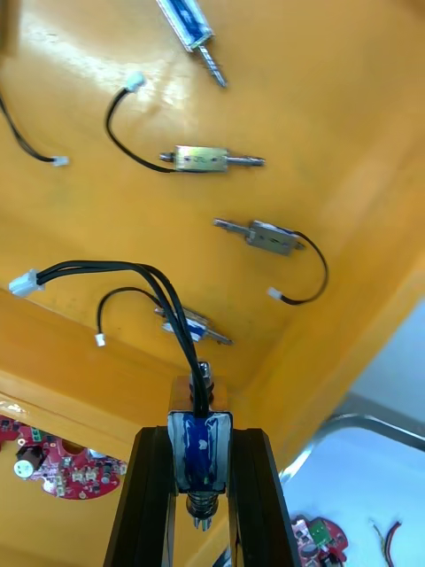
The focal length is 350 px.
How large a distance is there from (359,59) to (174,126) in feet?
0.369

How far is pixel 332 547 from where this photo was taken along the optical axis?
0.338 metres

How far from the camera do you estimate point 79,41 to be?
0.627 feet

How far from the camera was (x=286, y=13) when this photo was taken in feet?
0.618

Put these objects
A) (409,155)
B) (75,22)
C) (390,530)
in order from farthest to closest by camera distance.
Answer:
1. (390,530)
2. (409,155)
3. (75,22)

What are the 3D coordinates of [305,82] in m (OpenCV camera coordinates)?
(0.059, -0.112, 0.200)

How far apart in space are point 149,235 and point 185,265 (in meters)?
0.032

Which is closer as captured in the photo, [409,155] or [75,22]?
[75,22]

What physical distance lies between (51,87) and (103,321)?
152 millimetres

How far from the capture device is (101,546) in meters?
0.343

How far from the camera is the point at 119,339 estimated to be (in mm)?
258

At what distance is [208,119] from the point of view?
0.206 metres

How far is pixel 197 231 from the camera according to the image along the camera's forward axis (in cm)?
23.0

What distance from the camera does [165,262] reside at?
0.238 meters

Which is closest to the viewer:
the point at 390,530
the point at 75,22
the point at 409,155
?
the point at 75,22

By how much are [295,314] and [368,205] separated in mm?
88

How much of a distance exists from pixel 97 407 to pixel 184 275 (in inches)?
3.90

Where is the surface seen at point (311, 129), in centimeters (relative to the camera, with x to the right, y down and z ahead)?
(6.5, -8.8, 20.9)

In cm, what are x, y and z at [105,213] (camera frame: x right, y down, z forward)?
(-6.4, -4.0, 22.5)

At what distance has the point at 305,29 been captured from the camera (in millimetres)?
191

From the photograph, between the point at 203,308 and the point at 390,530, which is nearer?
the point at 203,308

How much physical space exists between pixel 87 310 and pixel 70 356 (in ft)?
0.119
